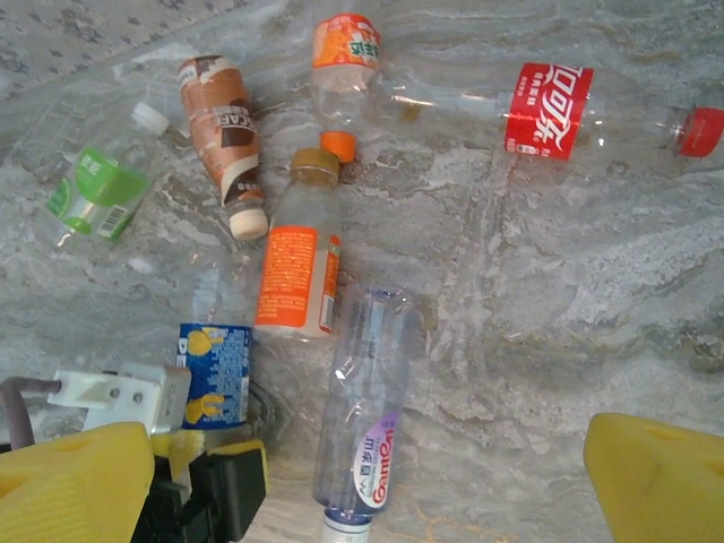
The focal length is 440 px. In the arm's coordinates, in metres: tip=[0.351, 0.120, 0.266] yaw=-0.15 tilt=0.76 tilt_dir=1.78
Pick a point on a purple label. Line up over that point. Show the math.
Purple label: at (373, 458)
Spot straight below the gripper: (476, 400)
Gap right in the picture ≈ -0.064 m
Gap up in the picture ≈ -0.035 m
Picture right, in the arm's axes = (cos(yaw), sin(yaw)) = (cos(-0.15), sin(-0.15)) = (0.989, -0.149)
Picture up, in the arm's axes = (-sin(yaw), cos(yaw)) = (0.149, 0.989)
Move = gap right · picture right + gap up · picture up = -0.064 · (0.989, -0.149) + (-0.035) · (0.149, 0.989) = (-0.069, -0.025) m
Target = tip + move = (0.351, 0.120) + (-0.069, -0.025) = (0.282, 0.095) m
Length of the move = √((-0.069)² + (-0.025)²) = 0.073 m
Already lined up (within 0.02 m)? 0.073 ≥ 0.02, so no
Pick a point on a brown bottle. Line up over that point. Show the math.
Brown bottle: at (215, 95)
Spot straight below the gripper: (476, 400)
Gap right in the picture ≈ -0.193 m
Gap up in the picture ≈ 0.259 m
Picture right, in the arm's axes = (cos(yaw), sin(yaw)) = (cos(-0.15), sin(-0.15)) = (0.989, -0.149)
Picture up, in the arm's axes = (-sin(yaw), cos(yaw)) = (0.149, 0.989)
Move = gap right · picture right + gap up · picture up = -0.193 · (0.989, -0.149) + 0.259 · (0.149, 0.989) = (-0.152, 0.285) m
Target = tip + move = (0.351, 0.120) + (-0.152, 0.285) = (0.199, 0.405) m
Length of the move = √((-0.152)² + 0.285²) = 0.323 m
Already lined up (within 0.02 m)? 0.323 ≥ 0.02, so no
